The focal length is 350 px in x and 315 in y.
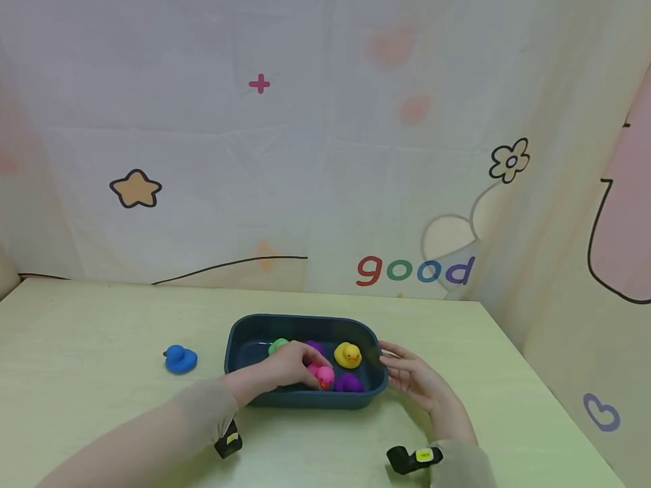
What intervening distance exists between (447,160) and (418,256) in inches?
8.96

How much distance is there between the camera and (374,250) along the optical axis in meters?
0.76

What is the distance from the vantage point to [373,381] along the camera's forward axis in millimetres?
585

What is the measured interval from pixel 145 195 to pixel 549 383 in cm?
81.5

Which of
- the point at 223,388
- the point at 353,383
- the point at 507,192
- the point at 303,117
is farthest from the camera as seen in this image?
the point at 507,192

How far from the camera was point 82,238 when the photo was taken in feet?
2.12

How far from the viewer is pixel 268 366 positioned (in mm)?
459

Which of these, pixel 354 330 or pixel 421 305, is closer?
pixel 354 330

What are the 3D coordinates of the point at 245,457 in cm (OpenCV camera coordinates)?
(-10.4, 30.9, 44.3)

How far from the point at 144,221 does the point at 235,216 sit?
18.1 centimetres

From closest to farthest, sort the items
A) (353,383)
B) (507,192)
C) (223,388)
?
(223,388)
(353,383)
(507,192)

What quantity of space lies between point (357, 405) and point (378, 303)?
0.31 meters

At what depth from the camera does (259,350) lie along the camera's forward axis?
1.992ft

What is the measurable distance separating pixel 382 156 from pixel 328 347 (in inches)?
16.04

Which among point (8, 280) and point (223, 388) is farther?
point (8, 280)

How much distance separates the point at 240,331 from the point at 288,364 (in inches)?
5.46

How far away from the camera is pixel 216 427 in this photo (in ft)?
1.26

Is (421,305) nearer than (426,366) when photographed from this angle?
No

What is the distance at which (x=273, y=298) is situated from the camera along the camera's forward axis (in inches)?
30.05

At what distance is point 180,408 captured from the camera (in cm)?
36.7

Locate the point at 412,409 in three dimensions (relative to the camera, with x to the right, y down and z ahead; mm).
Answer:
(128, 272, 532)

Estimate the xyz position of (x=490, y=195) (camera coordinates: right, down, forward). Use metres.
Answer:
(0.320, -0.106, 0.723)

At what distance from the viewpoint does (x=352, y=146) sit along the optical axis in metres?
0.65
